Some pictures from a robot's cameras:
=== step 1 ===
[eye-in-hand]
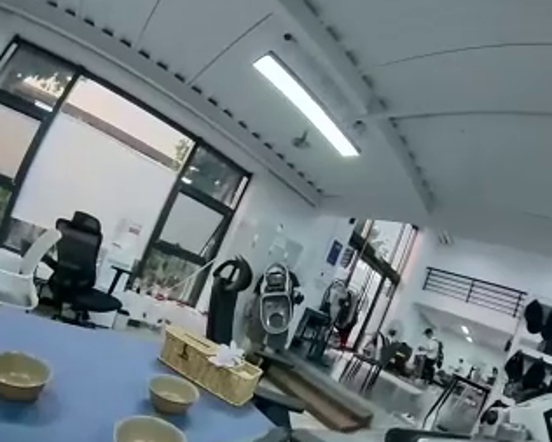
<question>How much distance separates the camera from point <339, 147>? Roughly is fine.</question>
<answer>2.5 m</answer>
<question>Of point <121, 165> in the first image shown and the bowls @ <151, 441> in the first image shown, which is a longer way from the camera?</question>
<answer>point <121, 165> in the first image shown</answer>
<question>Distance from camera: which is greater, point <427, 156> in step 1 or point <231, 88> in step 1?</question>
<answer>point <231, 88> in step 1</answer>
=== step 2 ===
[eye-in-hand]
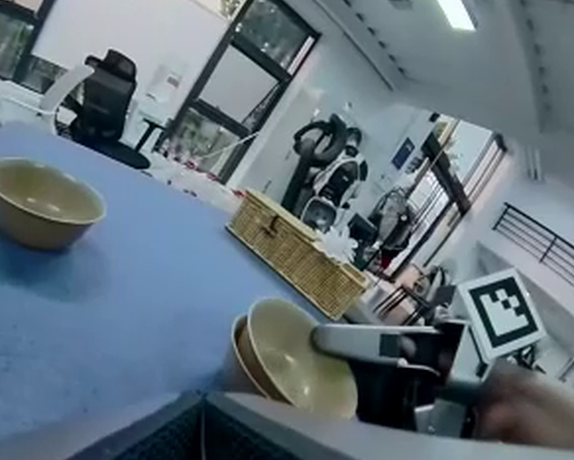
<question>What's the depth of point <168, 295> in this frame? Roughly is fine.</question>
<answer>0.3 m</answer>
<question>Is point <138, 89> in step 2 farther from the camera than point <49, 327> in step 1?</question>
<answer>yes</answer>
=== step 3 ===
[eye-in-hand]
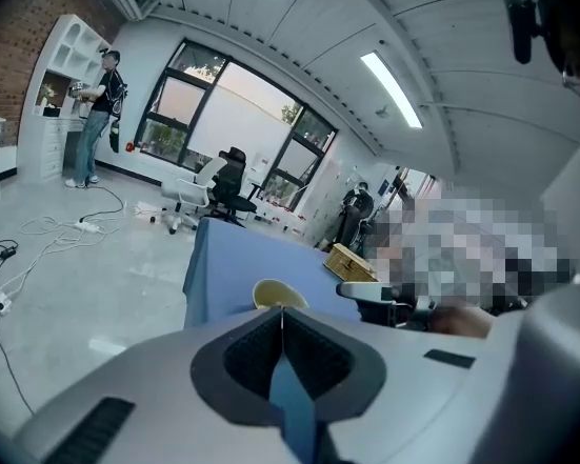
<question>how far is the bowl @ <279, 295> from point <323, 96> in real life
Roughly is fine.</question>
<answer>3.5 m</answer>
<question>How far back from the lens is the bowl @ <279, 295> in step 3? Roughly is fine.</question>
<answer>0.3 m</answer>
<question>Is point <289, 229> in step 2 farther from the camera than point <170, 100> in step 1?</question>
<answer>no</answer>
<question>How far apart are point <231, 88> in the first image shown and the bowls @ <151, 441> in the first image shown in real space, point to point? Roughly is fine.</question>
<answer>3.3 m</answer>
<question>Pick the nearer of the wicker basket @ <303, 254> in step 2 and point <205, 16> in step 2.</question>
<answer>the wicker basket @ <303, 254> in step 2</answer>
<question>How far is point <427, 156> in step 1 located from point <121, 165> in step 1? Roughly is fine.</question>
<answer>3.4 m</answer>
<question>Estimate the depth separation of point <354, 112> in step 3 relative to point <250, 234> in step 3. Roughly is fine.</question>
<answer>2.1 m</answer>
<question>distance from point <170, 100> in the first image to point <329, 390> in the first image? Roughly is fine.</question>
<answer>4.0 m</answer>
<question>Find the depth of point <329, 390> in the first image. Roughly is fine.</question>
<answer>2.6 m</answer>
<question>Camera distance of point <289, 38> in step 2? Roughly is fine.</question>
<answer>3.3 m</answer>
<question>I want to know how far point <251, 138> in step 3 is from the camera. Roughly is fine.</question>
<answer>2.7 m</answer>
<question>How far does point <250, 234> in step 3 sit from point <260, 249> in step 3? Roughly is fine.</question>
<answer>0.1 m</answer>
